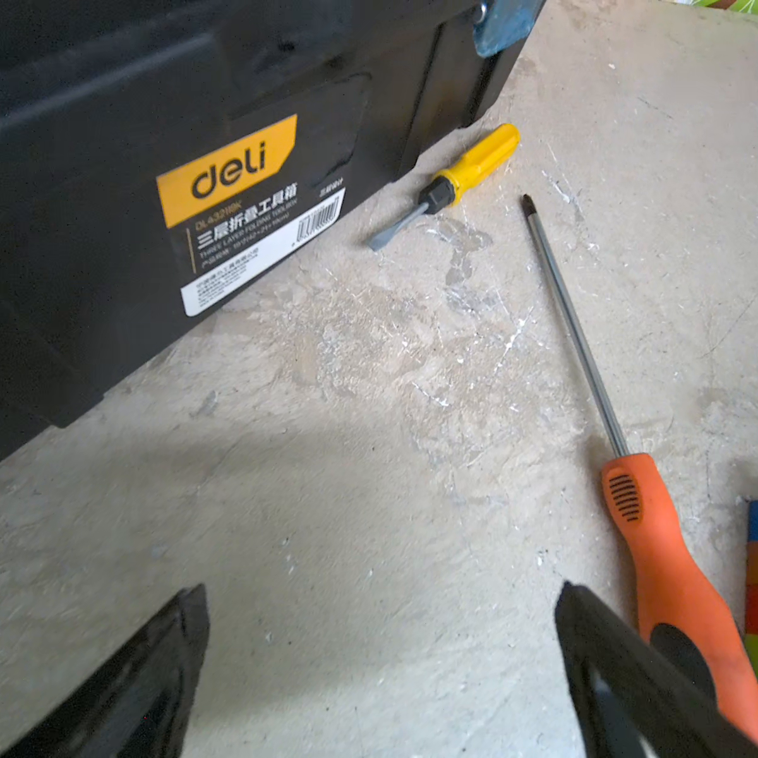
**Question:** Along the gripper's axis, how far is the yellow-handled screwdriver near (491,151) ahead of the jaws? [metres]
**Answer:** about 0.208 metres

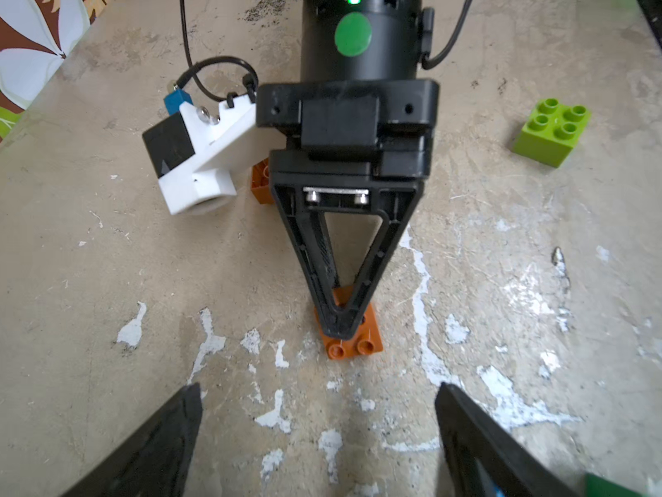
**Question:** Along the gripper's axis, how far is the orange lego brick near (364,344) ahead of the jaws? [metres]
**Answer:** about 0.054 metres

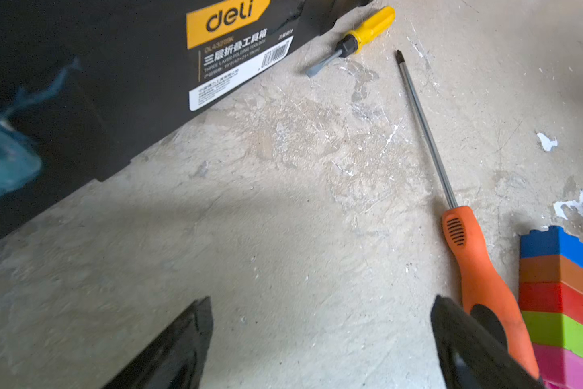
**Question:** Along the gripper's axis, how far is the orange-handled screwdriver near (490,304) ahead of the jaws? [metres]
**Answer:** about 0.049 metres

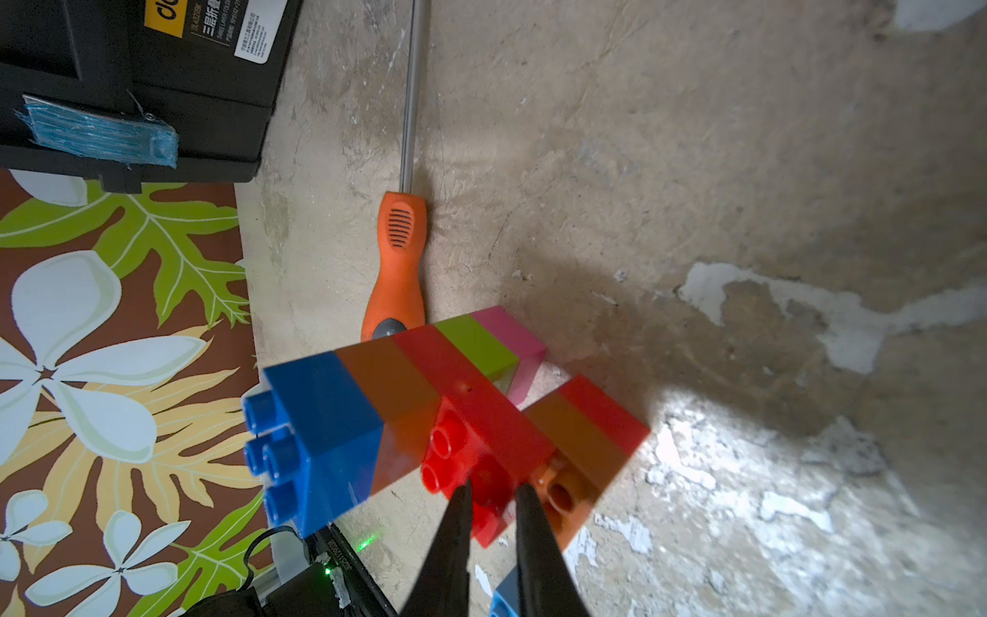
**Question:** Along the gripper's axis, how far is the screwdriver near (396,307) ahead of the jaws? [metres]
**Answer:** about 0.097 metres

